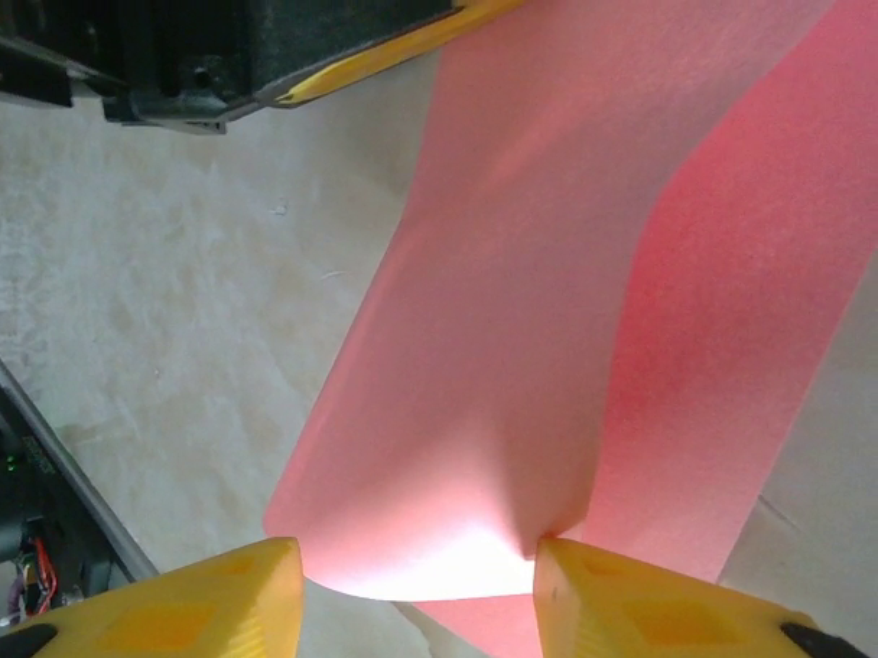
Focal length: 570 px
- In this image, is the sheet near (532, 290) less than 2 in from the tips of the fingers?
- No.
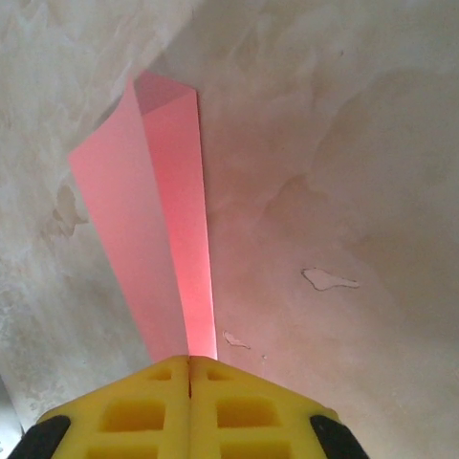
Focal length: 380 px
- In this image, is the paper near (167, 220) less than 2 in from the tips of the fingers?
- No.
